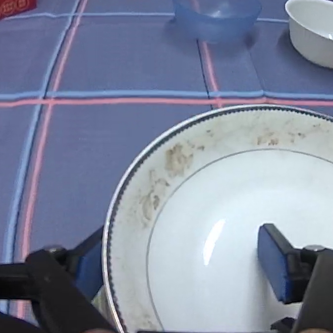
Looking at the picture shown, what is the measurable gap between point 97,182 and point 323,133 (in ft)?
0.483

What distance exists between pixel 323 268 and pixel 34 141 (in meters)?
0.233

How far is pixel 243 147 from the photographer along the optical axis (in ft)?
0.595

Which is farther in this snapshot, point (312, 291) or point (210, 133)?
point (210, 133)

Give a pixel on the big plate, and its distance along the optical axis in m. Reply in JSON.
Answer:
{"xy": [297, 199], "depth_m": 0.176}

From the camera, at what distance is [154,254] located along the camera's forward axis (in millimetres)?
147

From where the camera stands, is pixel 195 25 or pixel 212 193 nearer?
pixel 212 193

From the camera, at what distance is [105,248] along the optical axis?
0.120 metres

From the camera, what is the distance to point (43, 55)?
0.345 meters

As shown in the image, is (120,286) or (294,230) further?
(294,230)

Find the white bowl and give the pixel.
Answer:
[332,29]

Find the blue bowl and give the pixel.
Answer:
(216, 11)

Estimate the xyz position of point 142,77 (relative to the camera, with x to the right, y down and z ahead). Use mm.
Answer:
(-22, -81, 329)

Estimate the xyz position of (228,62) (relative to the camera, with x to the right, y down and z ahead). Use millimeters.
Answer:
(61, -103, 354)

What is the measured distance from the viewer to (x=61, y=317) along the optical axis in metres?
0.070

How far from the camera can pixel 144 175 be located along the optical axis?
0.152 meters

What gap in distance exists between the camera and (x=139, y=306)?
0.411 ft

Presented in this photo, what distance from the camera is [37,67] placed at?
33.2 centimetres

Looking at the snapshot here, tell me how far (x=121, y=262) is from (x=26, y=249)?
4.32 inches

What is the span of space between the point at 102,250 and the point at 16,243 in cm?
11.9
